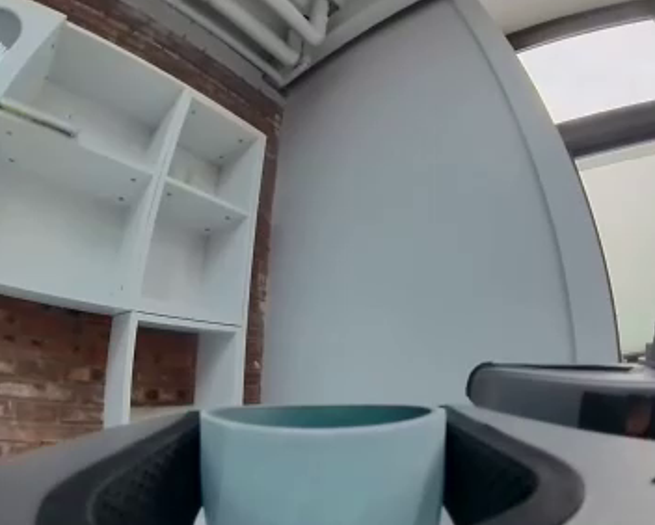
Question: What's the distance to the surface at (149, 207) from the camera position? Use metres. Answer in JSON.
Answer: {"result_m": 0.56}

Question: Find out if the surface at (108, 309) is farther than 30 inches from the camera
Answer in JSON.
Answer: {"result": false}

